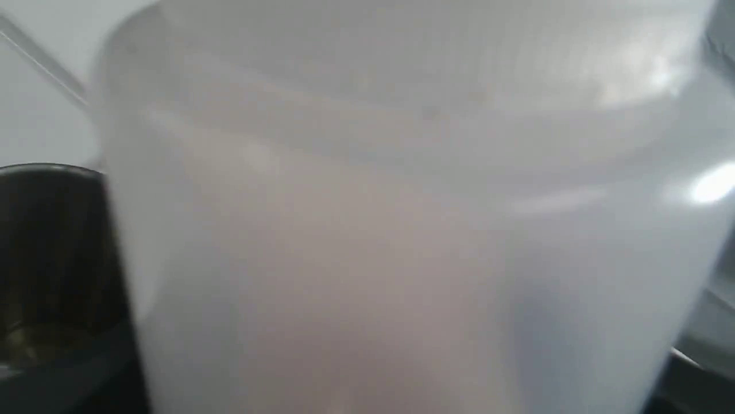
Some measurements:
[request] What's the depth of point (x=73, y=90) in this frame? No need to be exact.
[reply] approx. 377 mm
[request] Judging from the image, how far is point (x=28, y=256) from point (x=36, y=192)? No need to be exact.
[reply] approx. 28 mm
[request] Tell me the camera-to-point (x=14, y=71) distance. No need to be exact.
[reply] approx. 365 mm
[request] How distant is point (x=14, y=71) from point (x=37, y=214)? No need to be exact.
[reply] approx. 217 mm
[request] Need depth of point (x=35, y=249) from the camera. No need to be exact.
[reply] approx. 211 mm
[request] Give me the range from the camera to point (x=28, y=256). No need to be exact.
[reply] approx. 211 mm
